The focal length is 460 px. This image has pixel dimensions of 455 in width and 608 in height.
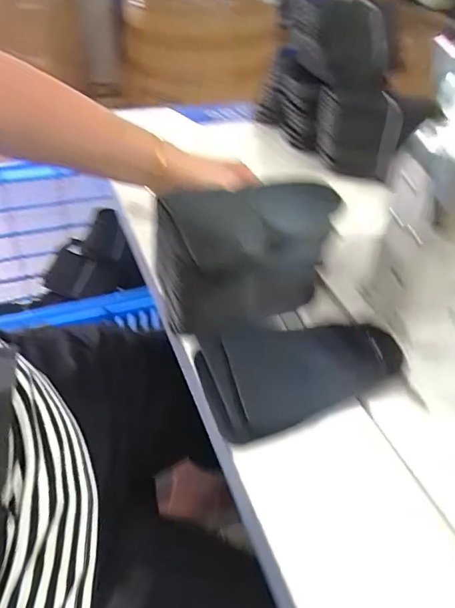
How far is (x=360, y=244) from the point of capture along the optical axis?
1.722 feet

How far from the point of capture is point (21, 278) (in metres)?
1.051

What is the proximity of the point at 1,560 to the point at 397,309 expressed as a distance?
0.343 meters

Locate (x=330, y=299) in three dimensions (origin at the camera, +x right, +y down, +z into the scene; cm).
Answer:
(9.8, -0.4, 43.5)

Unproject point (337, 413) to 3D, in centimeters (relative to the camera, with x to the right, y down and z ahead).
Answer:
(8.5, 8.5, 35.2)

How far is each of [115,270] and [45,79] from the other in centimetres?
63.8

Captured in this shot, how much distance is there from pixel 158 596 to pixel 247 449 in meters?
0.198

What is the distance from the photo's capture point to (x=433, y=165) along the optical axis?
294mm

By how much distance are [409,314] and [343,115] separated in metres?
0.326

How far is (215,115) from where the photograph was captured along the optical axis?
2.520 feet

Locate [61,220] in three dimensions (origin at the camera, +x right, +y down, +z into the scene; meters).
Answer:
(-0.365, -0.182, 1.000)

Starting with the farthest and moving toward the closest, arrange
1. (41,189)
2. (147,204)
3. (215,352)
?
(41,189), (147,204), (215,352)

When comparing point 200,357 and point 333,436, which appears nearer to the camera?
point 333,436

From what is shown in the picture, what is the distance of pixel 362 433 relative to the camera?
1.118ft

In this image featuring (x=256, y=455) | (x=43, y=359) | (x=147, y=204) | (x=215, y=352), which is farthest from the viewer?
(x=147, y=204)

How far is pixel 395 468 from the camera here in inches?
12.77

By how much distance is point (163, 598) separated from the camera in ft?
1.351

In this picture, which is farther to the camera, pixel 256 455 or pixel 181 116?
pixel 181 116

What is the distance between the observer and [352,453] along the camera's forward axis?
13.10 inches

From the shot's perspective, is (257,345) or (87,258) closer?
(257,345)

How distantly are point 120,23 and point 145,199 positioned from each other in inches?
83.55

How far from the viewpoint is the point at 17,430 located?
0.348 m

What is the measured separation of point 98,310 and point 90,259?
1.313ft
